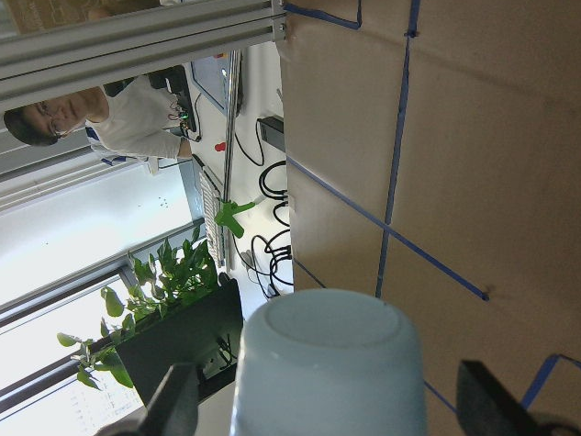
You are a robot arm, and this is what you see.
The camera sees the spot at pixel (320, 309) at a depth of six inches.
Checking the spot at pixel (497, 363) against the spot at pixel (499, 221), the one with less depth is the spot at pixel (499, 221).
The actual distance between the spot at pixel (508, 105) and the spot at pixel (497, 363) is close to twelve inches.
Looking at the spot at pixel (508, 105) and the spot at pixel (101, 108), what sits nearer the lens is the spot at pixel (508, 105).
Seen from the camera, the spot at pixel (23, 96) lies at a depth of seventeen inches.
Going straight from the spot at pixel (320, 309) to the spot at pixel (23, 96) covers seventeen inches.
